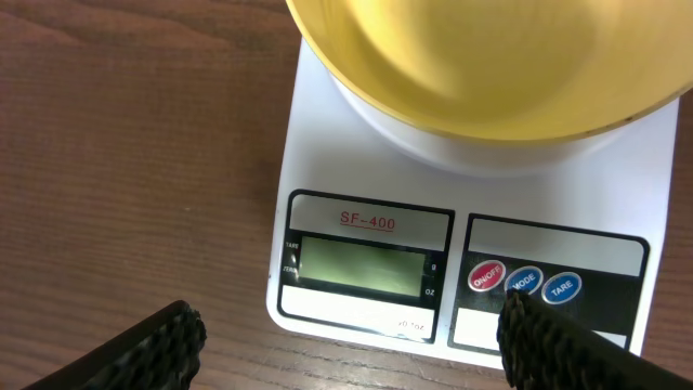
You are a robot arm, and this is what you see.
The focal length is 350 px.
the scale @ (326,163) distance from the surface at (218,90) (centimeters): 7.5
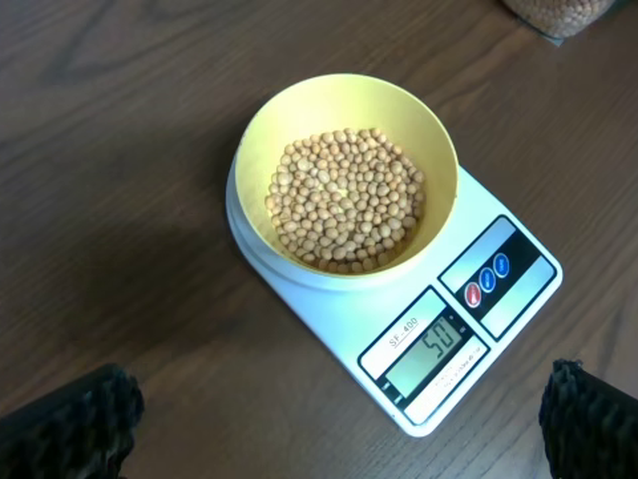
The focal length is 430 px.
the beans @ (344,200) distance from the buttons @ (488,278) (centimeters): 10.9
